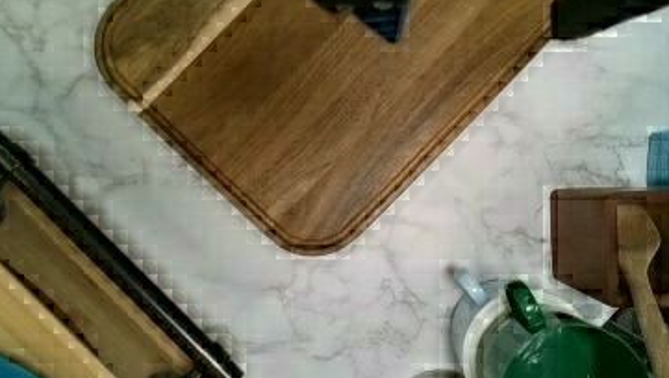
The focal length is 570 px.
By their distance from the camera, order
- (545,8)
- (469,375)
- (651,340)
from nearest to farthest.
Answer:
1. (651,340)
2. (469,375)
3. (545,8)

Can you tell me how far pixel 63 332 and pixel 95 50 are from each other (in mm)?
262

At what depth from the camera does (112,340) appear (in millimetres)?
474

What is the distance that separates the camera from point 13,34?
0.551 meters

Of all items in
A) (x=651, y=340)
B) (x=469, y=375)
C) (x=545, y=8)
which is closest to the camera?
(x=651, y=340)

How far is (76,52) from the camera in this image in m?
0.549

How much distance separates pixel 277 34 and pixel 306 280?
0.233 meters

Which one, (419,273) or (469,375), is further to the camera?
(419,273)

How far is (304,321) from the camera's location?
0.555 meters

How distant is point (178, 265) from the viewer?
555mm

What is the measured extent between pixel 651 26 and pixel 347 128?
31.0 centimetres

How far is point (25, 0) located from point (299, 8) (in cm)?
25.8

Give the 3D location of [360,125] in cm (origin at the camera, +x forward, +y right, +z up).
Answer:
(53.0, 2.4, 6.0)

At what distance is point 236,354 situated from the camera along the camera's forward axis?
55.8 centimetres

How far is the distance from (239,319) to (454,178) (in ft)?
0.809

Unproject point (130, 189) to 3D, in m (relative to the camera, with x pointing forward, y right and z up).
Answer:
(0.552, -0.192, -0.001)

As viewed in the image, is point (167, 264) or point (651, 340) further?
point (167, 264)

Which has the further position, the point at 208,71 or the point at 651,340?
the point at 208,71

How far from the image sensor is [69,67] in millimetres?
550

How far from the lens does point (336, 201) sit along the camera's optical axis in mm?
534

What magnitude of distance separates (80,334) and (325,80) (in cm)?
28.9

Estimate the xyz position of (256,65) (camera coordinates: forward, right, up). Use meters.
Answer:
(0.530, -0.072, 0.114)

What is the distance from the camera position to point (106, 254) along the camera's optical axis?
464 mm
